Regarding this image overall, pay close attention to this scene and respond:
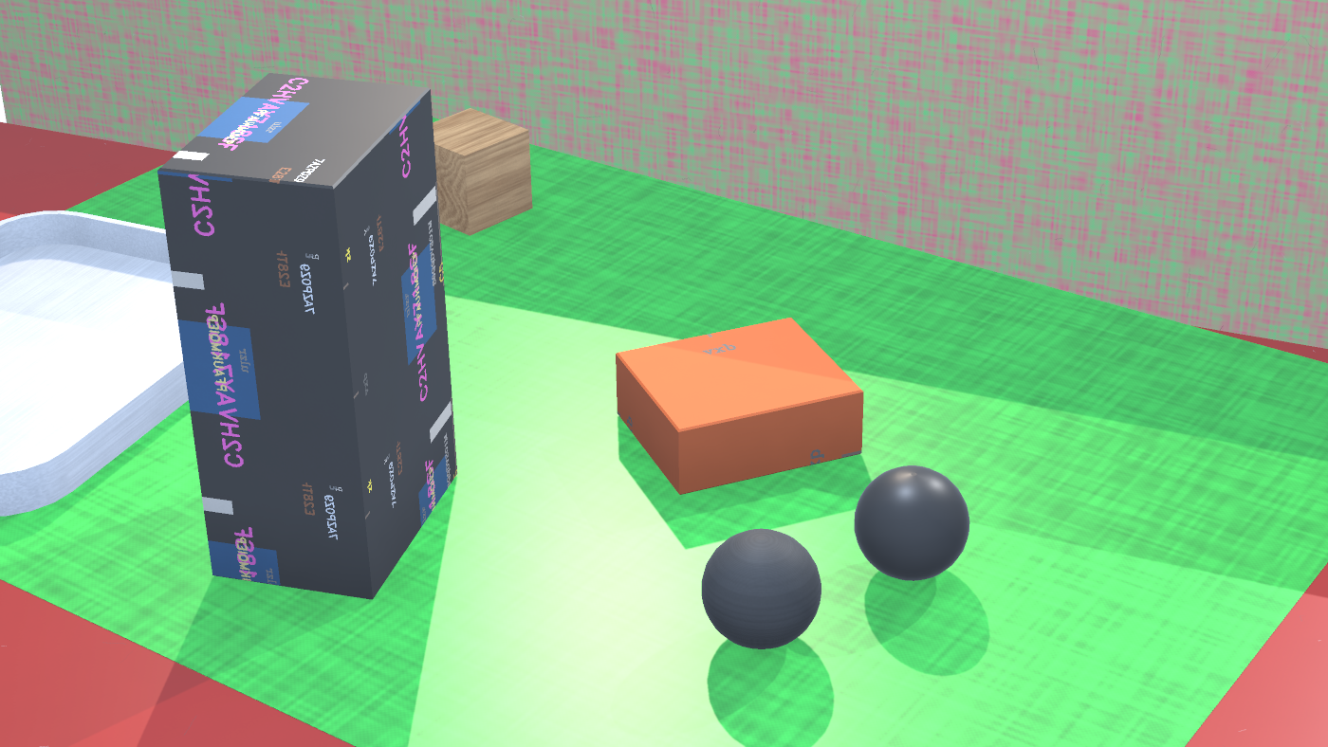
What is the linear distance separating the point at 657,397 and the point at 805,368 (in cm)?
6.5

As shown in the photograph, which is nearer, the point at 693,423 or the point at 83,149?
the point at 693,423

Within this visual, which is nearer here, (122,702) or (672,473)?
(122,702)

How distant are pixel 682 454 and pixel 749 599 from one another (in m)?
0.118

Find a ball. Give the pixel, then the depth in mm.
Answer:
(912, 522), 813 mm

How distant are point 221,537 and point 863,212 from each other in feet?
2.239

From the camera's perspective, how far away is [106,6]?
1598 mm

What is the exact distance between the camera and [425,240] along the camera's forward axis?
0.842 m

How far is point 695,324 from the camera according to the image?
102.1 centimetres

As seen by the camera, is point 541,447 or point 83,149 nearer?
point 541,447

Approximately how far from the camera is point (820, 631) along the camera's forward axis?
2.665ft

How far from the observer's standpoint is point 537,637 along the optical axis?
2.663ft

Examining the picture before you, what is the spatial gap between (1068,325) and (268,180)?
410 millimetres

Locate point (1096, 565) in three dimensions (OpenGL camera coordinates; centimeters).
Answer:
(16.3, -7.3, -84.7)

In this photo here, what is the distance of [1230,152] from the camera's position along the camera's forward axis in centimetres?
131.7

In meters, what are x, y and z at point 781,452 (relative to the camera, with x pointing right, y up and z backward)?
(0.047, -0.032, -0.903)

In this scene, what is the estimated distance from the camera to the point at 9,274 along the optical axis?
1.069 metres

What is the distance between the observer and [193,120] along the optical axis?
1.615 metres
